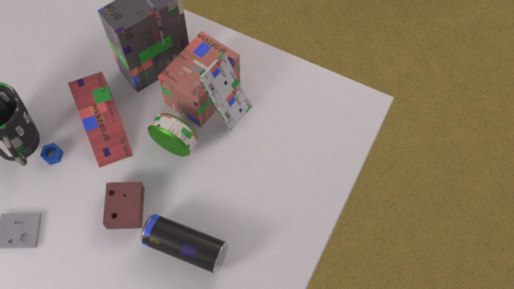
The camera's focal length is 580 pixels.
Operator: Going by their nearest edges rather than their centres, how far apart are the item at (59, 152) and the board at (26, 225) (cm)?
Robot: 9
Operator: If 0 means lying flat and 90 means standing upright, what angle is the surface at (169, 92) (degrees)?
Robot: 90
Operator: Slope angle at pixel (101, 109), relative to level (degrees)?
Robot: 25
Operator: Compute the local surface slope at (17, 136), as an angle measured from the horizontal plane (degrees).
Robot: 86
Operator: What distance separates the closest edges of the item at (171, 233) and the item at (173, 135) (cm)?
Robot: 11
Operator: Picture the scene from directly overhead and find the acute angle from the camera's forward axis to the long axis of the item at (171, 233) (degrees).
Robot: 69
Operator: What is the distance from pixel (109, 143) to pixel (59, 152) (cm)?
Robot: 9
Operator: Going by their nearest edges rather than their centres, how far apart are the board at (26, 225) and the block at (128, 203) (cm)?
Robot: 11
